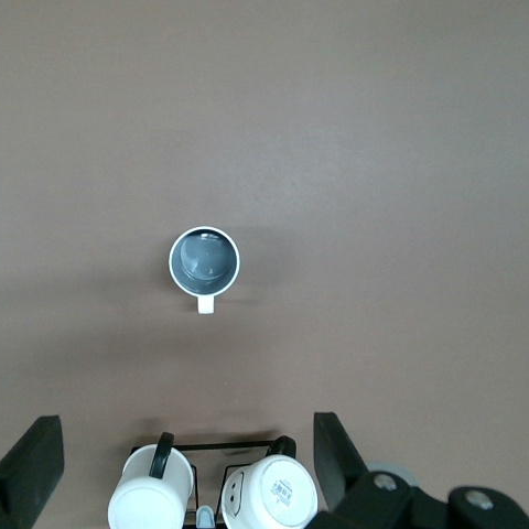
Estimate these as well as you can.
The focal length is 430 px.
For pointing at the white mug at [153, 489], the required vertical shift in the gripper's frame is down.
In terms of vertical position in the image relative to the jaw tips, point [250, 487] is further down.
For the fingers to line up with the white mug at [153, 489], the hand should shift 5.6 centimeters to the left.
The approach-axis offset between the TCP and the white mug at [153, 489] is 28.1 centimeters.
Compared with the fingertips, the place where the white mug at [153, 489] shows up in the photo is lower.
